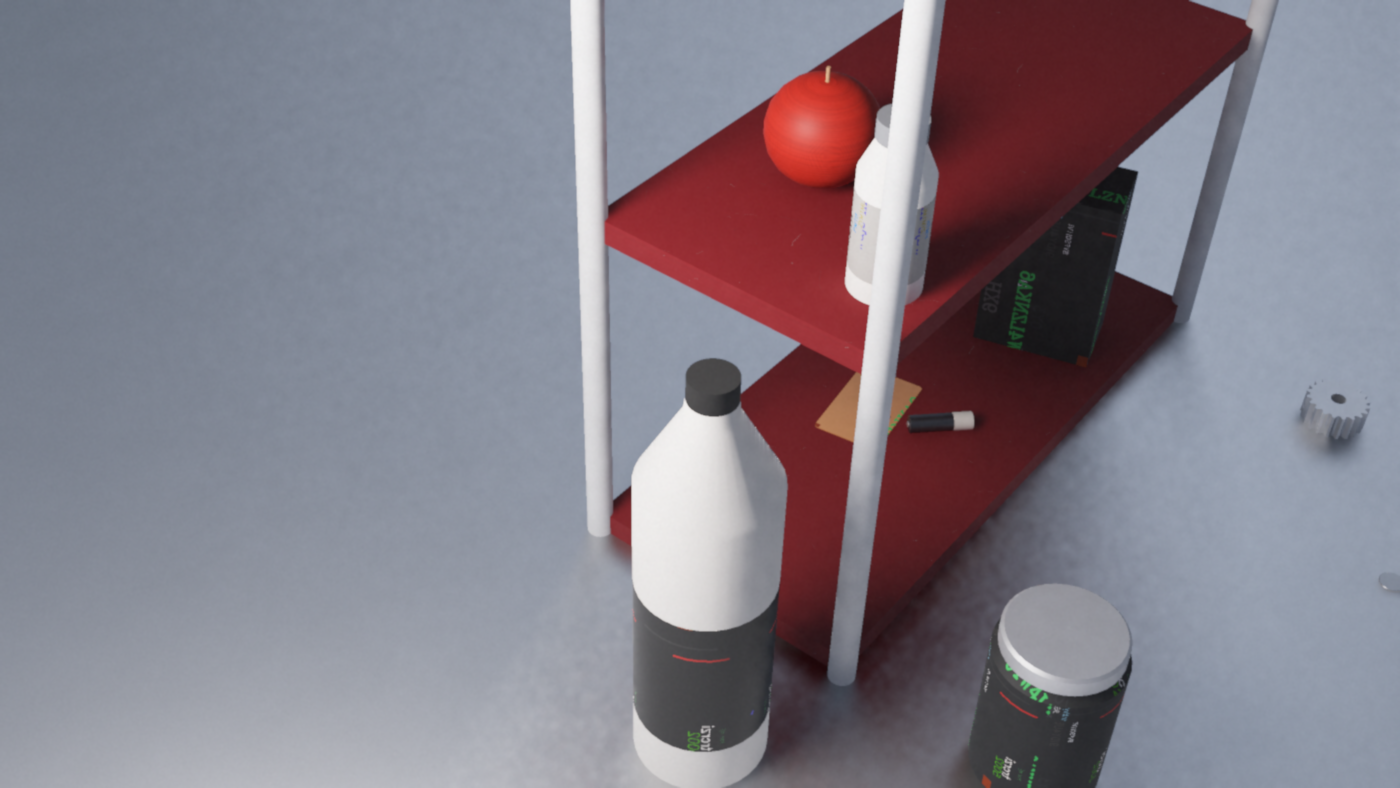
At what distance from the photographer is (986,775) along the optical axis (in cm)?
104.6

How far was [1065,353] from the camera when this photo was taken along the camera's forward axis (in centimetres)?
134.7

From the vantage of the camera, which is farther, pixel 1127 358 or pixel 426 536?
pixel 1127 358

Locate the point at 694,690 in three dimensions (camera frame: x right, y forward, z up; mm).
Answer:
(-3, 988, -177)

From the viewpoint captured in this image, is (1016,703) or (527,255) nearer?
(1016,703)

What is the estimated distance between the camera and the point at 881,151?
921mm

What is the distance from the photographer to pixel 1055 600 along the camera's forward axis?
1.006 meters

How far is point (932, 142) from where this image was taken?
1112 mm

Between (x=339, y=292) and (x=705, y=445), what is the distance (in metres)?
0.637

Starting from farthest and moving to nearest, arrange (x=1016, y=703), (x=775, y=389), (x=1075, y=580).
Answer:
(x=775, y=389), (x=1075, y=580), (x=1016, y=703)

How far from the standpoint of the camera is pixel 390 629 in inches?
45.18

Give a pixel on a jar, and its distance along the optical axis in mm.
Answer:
[1050, 690], 968 mm

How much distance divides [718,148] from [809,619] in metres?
0.328

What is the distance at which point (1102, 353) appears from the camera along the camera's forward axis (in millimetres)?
1363

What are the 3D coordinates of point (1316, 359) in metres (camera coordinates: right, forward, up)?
(0.519, 1.391, 0.029)

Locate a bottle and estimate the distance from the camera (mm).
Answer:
(705, 586), 926 mm

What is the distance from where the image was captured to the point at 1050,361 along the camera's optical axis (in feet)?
4.441

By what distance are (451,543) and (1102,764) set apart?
0.484 m

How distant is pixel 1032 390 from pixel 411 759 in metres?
0.574
